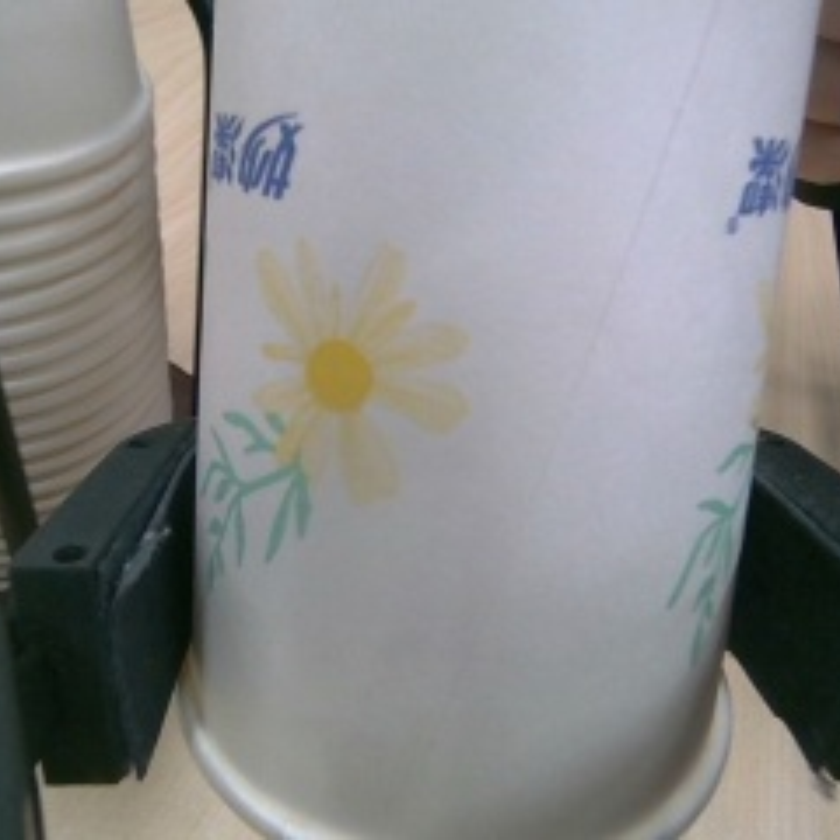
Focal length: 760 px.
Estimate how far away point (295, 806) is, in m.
0.065
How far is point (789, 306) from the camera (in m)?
0.361
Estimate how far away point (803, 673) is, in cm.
6.6
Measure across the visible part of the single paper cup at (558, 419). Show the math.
Actual span: about 4.5 cm
Edge pixels: (202, 408), (754, 426)
Apparent span = sqrt((754 - 202)^2 + (426 - 408)^2) = 552 px
